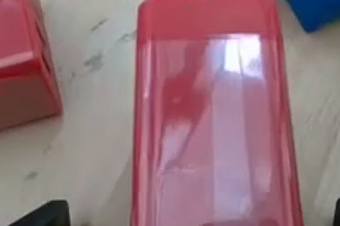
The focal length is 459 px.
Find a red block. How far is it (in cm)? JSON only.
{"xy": [218, 151], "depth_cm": 7.7}
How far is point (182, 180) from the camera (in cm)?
7.5
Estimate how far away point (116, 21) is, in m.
0.144
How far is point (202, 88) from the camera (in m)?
0.081
